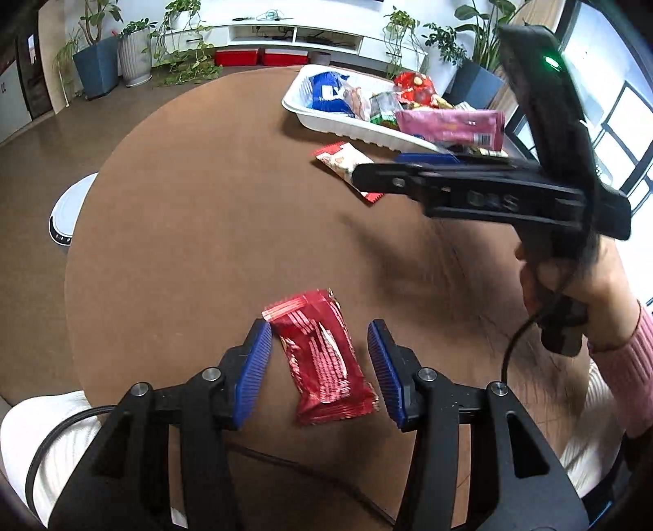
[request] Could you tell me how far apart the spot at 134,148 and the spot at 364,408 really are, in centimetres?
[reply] 37.0 centimetres
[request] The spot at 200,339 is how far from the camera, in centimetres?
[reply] 14.8 centimetres
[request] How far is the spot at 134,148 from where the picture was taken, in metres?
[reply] 0.230 metres
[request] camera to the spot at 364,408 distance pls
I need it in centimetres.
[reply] 13.2 centimetres
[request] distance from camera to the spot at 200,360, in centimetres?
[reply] 14.1 centimetres
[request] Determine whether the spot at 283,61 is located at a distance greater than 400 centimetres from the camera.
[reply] No
